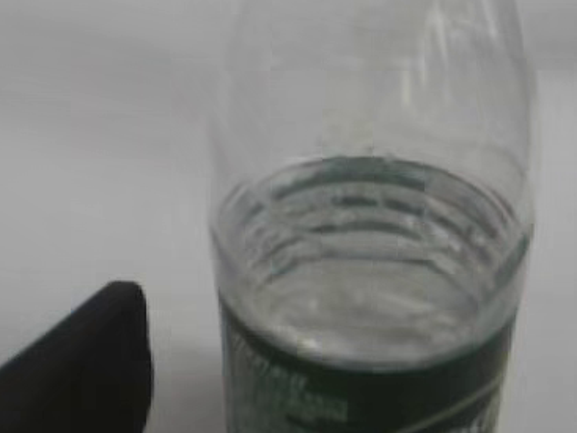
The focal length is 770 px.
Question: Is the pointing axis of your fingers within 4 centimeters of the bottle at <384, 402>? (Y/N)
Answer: Y

